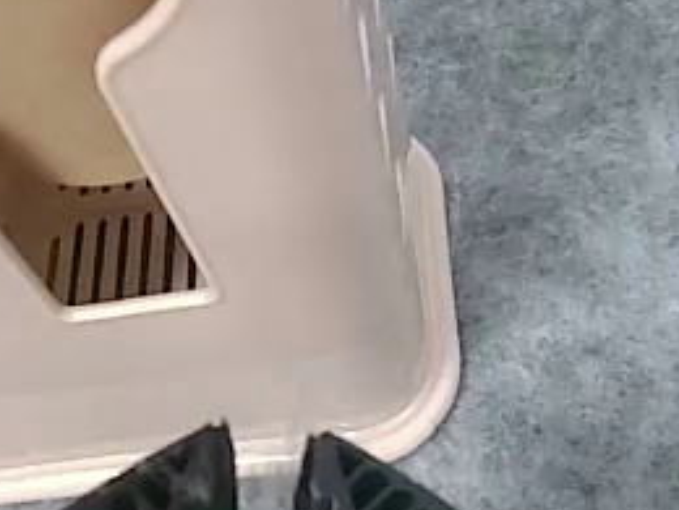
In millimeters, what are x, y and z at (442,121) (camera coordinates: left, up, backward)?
(-20, 26, -229)

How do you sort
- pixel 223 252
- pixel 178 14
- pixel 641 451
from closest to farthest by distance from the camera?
pixel 178 14
pixel 223 252
pixel 641 451

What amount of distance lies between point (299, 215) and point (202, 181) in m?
0.014

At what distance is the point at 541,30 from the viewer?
9.31 inches

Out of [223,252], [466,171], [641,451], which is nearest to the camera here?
[223,252]

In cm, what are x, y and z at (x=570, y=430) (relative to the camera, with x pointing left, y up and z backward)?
(-3.7, -2.8, -19.0)

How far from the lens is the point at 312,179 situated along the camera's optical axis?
0.475 feet

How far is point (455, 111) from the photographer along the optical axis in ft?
0.754

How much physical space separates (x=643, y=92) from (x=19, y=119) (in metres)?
0.124

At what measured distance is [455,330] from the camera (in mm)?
201

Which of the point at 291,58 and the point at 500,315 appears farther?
the point at 500,315

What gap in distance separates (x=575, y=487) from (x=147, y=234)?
0.078 meters

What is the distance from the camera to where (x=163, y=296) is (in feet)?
0.540

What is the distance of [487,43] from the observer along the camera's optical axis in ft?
0.780

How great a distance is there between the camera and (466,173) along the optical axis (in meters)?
0.221

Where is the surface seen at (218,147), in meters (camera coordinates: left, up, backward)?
(0.014, 0.013, -0.137)

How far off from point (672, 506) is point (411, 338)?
1.84 inches

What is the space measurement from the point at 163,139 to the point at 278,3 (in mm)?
22

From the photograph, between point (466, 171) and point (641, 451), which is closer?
point (641, 451)

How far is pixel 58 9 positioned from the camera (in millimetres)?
130

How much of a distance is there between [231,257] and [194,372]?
1.22 inches

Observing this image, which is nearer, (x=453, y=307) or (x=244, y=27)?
(x=244, y=27)

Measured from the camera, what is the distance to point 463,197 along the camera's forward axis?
218 mm
